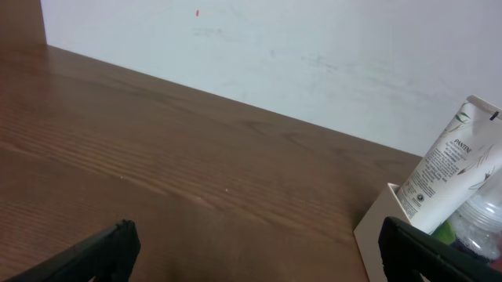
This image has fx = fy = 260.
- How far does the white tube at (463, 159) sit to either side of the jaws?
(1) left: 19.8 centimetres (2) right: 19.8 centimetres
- (2) right: 19.8 centimetres
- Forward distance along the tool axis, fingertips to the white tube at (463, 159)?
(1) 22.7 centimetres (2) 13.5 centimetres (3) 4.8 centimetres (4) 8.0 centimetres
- (2) 13.5 centimetres
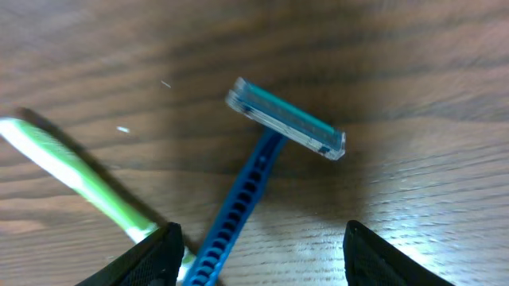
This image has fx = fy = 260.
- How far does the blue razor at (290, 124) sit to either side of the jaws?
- Right: 1.4 centimetres
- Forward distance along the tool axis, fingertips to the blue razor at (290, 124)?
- 2.0 centimetres
